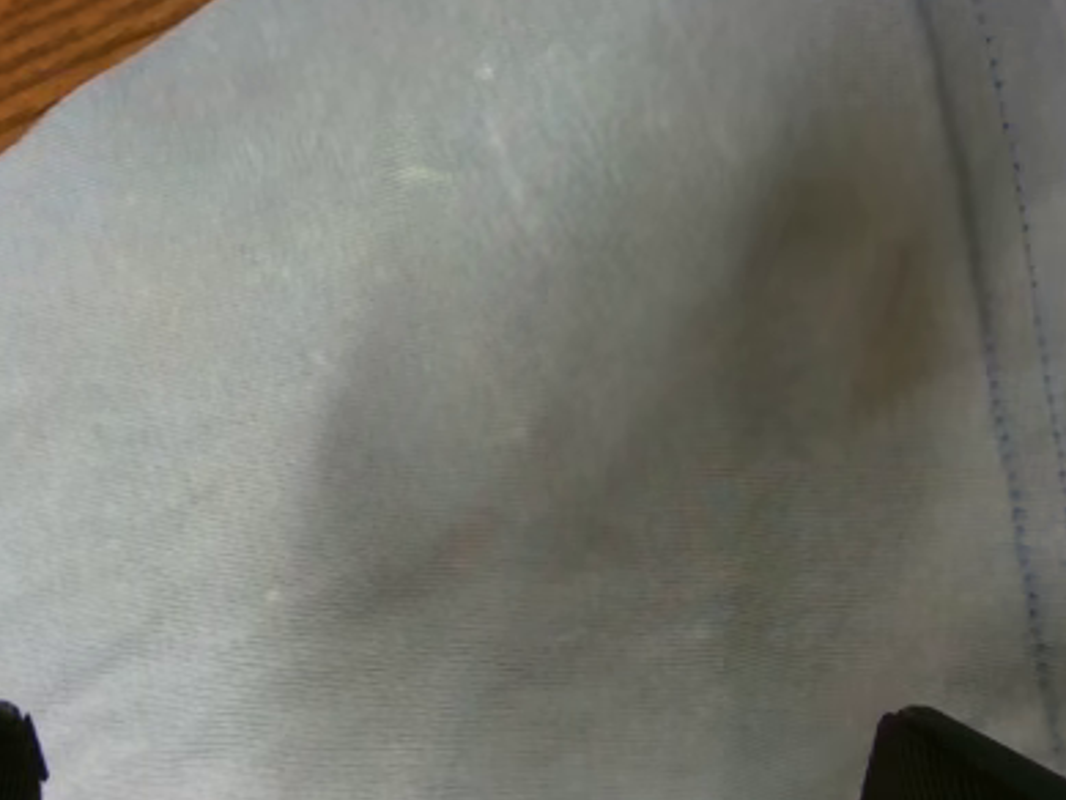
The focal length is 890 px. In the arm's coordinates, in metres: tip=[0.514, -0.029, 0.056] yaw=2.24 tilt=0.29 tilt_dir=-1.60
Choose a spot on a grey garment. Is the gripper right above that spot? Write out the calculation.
Grey garment: pixel (511, 406)
Going straight down, the gripper lands at: (530, 552)
Error right in the picture ~ -0.004 m
Error up in the picture ~ 0.025 m
Picture right, in the arm's axes = (cos(yaw), sin(yaw)) = (cos(2.24), sin(2.24)) = (-0.620, 0.784)
Picture up, in the arm's axes = (-sin(yaw), cos(yaw)) = (-0.784, -0.620)
Move = error right * picture right + error up * picture up = -0.004 * (-0.620, 0.784) + 0.025 * (-0.784, -0.620) = (-0.017, -0.019) m
Goal = tip + move = (0.514, -0.029) + (-0.017, -0.019) = (0.497, -0.048) m
Length of the move = sqrt((-0.017)**2 + (-0.019)**2) = 0.025 m
Lined up (within 0.02 m)? 0.025 >= 0.02, so no
